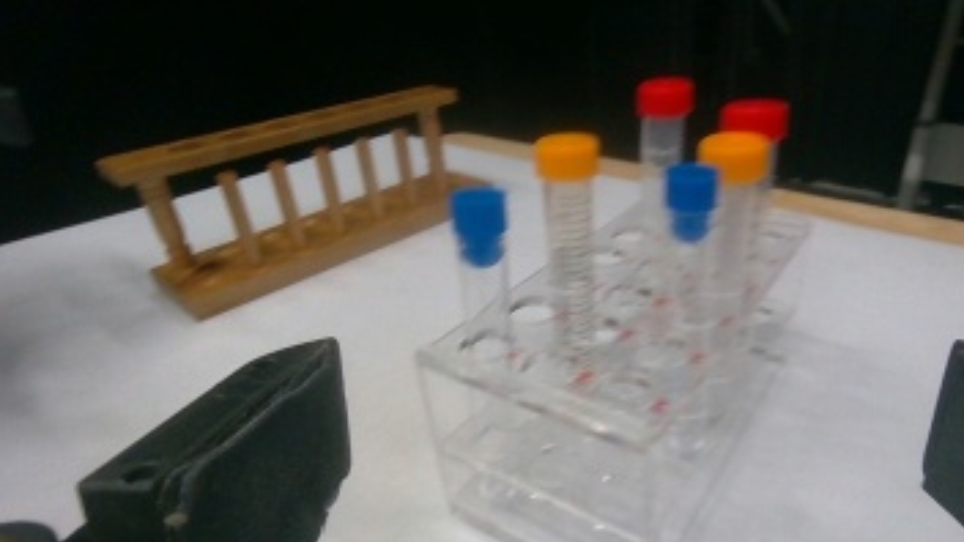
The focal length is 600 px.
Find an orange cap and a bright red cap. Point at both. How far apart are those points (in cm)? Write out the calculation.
Orange cap: at (565, 151), depth ≈ 18.7 cm
Bright red cap: at (666, 94), depth ≈ 23.3 cm
Gap across the image ≈ 5.4 cm
Depth gap = 23.3 - 18.7 = 4.6 cm
Distance = √(gap across the image² + depth gap²) = √(5.4² + 4.6²) = 7.1 cm
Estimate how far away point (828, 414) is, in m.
0.256
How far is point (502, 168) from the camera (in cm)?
56.7
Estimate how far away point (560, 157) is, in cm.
18.7
